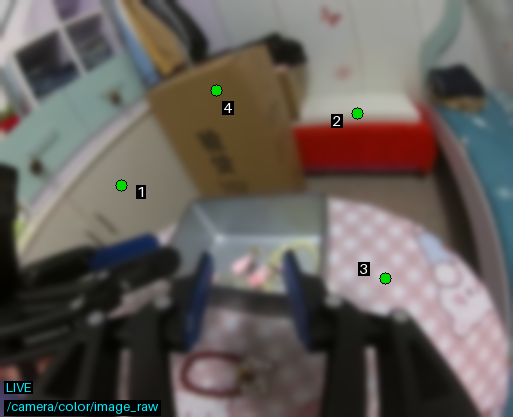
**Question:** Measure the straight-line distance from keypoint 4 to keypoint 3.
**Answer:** About 0.699 m, straight-line.

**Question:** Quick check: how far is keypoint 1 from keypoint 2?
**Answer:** It's about 1.112 m.

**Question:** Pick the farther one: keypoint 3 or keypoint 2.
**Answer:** The more distant is keypoint 2.

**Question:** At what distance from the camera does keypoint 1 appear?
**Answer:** Around 0.735 m.

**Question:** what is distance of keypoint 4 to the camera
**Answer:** The depth is 0.658 m.

